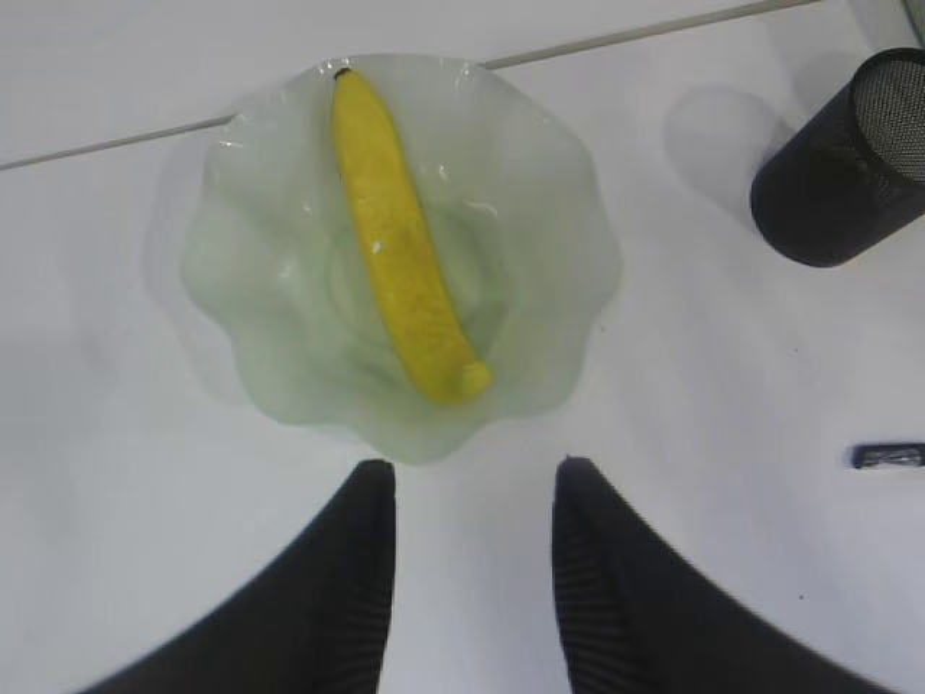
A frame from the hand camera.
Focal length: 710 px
### Is the breadth of the pale green plate at pixel (506, 181) smaller than 0.4 m? Yes or no?
yes

